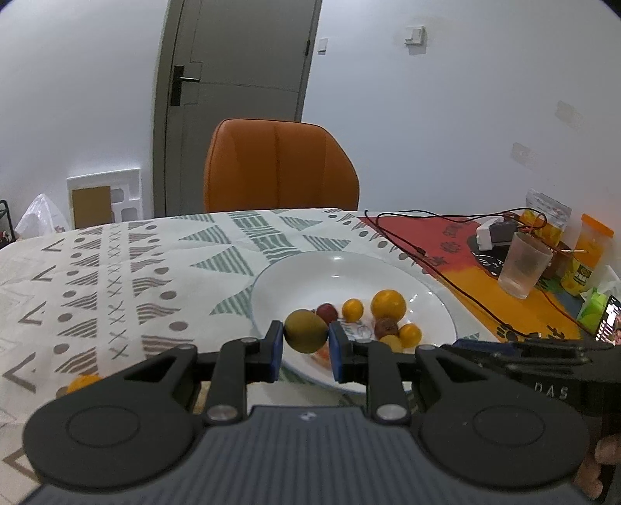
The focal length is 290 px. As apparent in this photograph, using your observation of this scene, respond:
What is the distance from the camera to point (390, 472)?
3.9 centimetres

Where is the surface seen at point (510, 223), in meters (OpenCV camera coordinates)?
(0.464, -0.081, 0.535)

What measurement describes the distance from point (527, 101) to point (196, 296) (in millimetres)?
950

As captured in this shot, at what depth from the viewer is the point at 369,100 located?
3.754 feet

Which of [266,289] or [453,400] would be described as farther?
[266,289]

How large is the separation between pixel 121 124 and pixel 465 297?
165.7 centimetres

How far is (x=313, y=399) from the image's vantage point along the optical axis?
0.21 meters

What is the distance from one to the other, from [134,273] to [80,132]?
4.718 feet

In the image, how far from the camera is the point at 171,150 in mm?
1395

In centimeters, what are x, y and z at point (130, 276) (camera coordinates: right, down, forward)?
(-20.8, 2.0, 29.3)

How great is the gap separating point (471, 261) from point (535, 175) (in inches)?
16.26

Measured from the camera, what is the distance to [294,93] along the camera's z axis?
61.36 inches

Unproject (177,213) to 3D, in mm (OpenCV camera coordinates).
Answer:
(-778, -274, 1586)

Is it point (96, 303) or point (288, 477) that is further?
point (96, 303)

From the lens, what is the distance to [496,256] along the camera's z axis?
0.56m

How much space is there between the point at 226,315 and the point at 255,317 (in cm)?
5.4

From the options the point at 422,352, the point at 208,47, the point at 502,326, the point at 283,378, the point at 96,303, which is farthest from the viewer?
the point at 208,47

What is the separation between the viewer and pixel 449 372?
0.08 meters

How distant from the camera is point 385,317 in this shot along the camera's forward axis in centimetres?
28.1

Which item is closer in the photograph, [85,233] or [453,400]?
[453,400]

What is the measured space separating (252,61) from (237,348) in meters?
1.72

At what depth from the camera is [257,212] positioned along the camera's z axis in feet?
1.71

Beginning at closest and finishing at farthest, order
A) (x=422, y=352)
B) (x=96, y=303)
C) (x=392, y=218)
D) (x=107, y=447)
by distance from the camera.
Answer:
(x=107, y=447)
(x=422, y=352)
(x=96, y=303)
(x=392, y=218)
